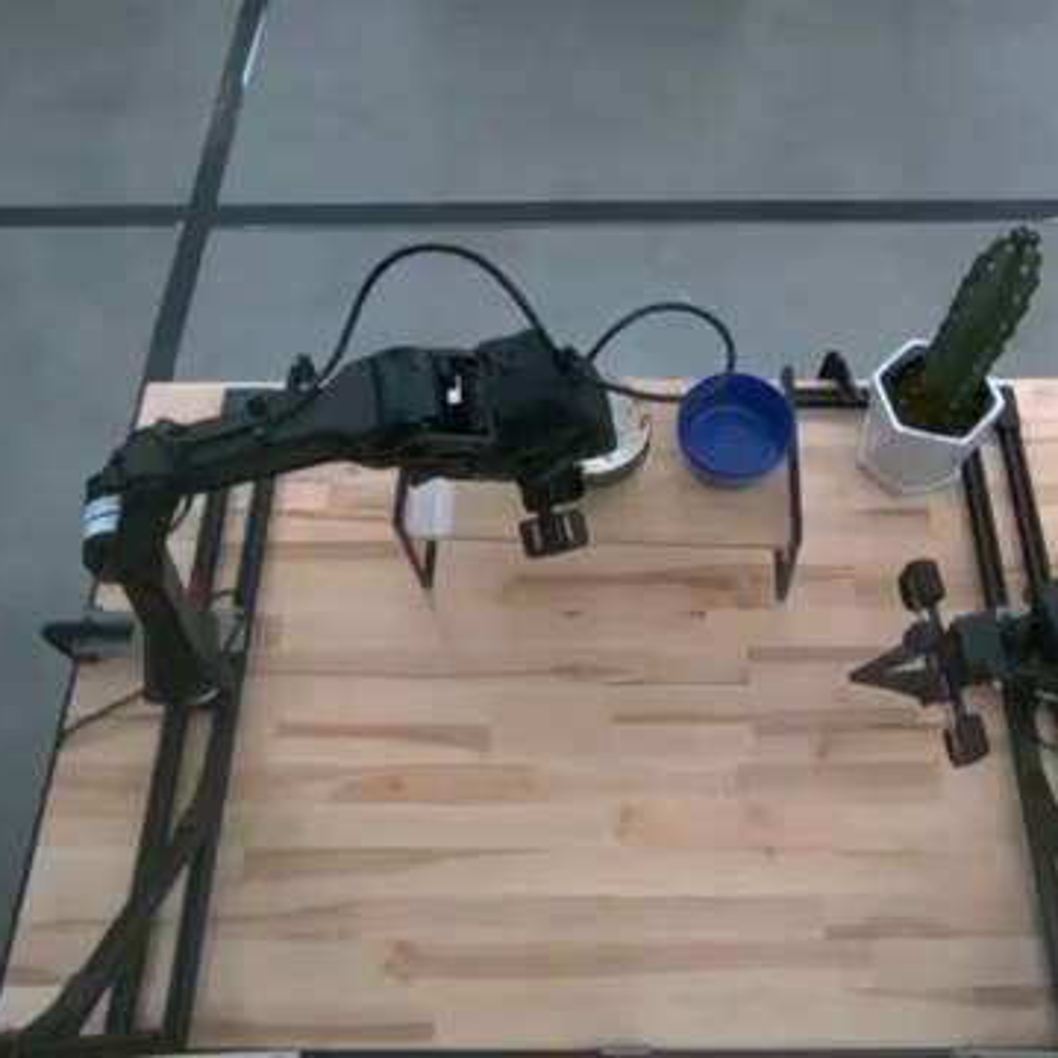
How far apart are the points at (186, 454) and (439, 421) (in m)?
0.171
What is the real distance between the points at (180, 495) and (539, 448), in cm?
25.8
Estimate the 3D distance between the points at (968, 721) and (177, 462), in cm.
67.2
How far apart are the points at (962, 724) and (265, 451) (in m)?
0.617
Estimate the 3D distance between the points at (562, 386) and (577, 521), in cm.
15.1
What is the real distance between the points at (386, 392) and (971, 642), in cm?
52.7
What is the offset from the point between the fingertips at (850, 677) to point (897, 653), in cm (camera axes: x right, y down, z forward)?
4.1, -2.3, -0.9
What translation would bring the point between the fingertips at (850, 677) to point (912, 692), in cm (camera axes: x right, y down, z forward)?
5.9, 1.5, 0.4
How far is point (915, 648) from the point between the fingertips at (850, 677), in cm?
6.4
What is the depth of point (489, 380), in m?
0.632
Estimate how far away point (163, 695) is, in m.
0.939
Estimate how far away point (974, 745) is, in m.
0.812
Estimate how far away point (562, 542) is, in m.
0.754
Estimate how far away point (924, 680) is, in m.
0.845
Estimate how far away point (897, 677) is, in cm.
85.6
